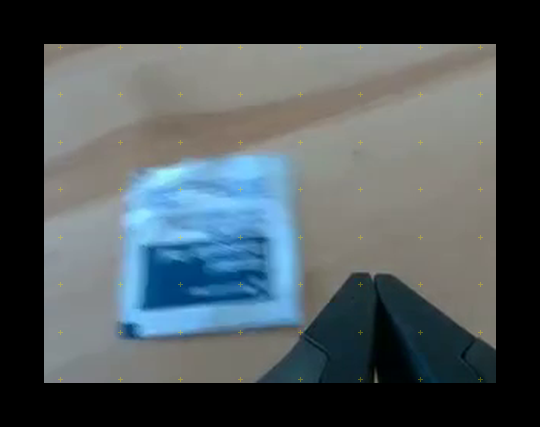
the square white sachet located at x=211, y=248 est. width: 51mm
